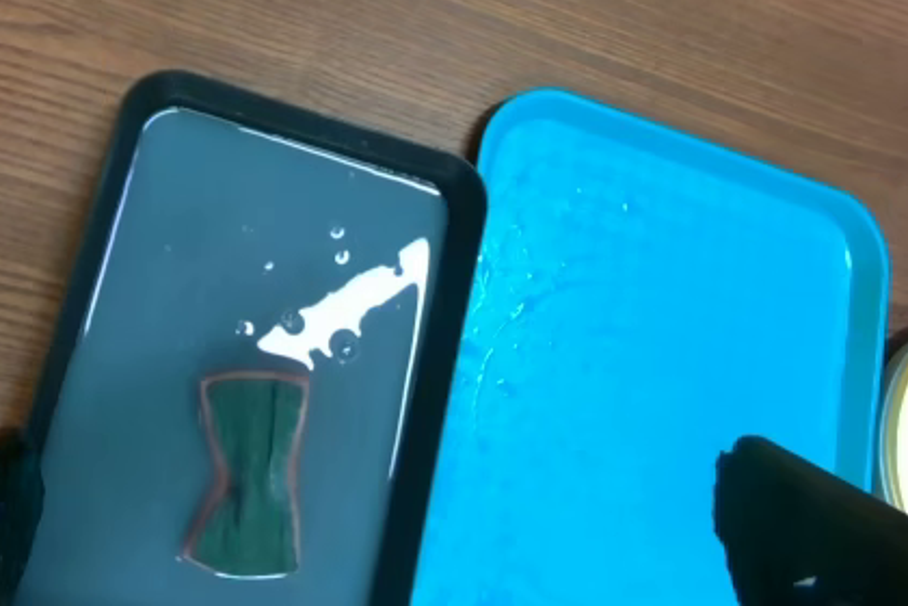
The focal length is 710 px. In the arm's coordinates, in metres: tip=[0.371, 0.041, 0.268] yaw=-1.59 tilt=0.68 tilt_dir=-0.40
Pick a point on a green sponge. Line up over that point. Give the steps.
Green sponge: pixel (245, 531)
Spot straight below the gripper: (225, 371)
Error right in the picture ~ 0.011 m
Error up in the picture ~ -0.073 m
Picture right, in the arm's axes = (cos(yaw), sin(yaw)) = (cos(-1.59), sin(-1.59)) = (-0.019, -1.000)
Picture up, in the arm's axes = (-sin(yaw), cos(yaw)) = (1.000, -0.019)
Move = error right * picture right + error up * picture up = 0.011 * (-0.019, -1.000) + (-0.073) * (1.000, -0.019) = (-0.073, -0.010) m
New position = tip + move = (0.371, 0.041) + (-0.073, -0.010) = (0.298, 0.031) m
Length of the move = sqrt((-0.073)**2 + (-0.010)**2) = 0.074 m
Lined up already (within 0.02 m)? 0.074 >= 0.02, so no
